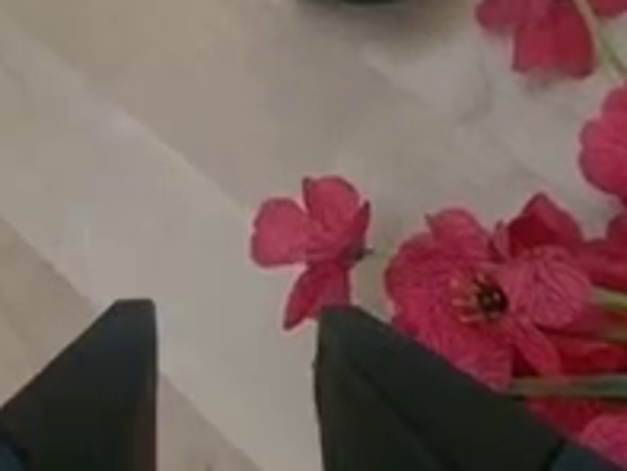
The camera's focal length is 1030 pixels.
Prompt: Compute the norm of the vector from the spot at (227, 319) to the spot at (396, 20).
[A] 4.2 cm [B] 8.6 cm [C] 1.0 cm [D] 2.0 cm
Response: B

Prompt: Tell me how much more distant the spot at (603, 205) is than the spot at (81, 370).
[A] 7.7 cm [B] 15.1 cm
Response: B

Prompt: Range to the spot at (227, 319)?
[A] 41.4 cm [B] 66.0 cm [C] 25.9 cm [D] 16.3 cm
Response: C

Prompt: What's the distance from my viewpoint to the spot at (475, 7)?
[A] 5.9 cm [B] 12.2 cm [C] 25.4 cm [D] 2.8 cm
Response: C

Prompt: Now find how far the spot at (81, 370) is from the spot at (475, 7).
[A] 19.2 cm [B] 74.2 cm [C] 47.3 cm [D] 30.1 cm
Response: A

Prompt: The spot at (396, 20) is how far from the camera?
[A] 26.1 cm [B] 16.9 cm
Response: A

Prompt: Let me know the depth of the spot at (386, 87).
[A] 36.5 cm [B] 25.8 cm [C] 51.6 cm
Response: B

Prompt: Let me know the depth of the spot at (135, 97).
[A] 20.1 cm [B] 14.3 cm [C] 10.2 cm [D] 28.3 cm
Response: D

